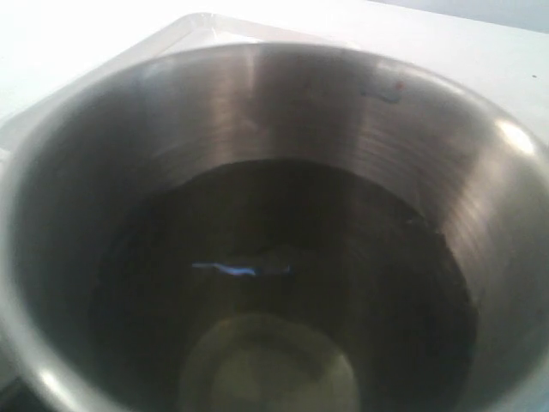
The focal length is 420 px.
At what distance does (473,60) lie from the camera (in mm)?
381

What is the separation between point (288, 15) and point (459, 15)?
202mm

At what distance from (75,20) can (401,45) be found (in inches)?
12.87

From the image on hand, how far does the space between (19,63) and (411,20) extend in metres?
0.38

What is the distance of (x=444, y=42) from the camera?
41.2 centimetres

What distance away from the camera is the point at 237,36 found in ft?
1.35

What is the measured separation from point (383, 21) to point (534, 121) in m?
0.20

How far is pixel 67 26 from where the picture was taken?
0.42 m

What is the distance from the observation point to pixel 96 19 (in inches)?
17.23

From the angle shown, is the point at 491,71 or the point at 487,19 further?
the point at 487,19

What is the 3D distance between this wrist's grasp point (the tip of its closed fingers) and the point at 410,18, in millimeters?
426

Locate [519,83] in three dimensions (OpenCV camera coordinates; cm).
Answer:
(20.1, -8.5, 35.0)

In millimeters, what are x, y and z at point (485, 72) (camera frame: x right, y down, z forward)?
(180, -98, 364)

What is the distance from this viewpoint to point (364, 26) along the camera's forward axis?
440 millimetres

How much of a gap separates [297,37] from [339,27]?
0.215ft

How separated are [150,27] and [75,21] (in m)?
0.08

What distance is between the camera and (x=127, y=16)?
444mm

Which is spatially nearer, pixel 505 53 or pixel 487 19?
pixel 505 53

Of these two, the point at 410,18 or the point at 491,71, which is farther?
the point at 410,18

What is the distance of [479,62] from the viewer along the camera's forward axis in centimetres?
38.0

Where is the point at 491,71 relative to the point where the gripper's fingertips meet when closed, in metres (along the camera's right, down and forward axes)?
(0.185, -0.132, 0.245)

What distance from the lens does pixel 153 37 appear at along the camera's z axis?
388mm

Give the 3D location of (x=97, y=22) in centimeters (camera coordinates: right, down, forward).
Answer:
(-17.8, -16.6, 43.2)

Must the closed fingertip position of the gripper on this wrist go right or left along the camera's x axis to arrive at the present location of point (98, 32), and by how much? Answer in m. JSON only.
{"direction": "left", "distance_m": 0.171}
